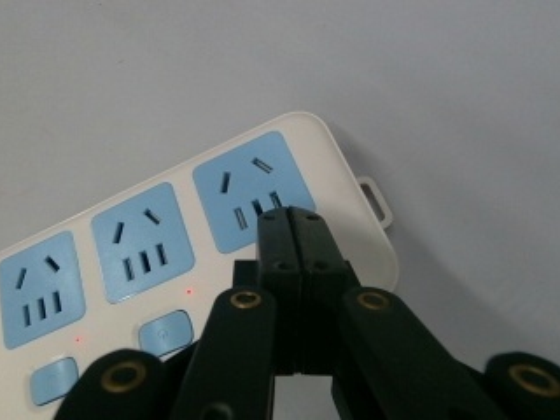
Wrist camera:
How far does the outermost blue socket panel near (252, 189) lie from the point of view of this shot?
About 4.9 in.
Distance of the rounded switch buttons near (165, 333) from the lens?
About 4.5 in.
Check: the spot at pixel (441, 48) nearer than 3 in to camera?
No.
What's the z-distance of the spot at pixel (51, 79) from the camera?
About 7.9 in.
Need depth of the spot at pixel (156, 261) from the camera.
About 4.8 in.
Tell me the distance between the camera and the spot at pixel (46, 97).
About 7.8 in.
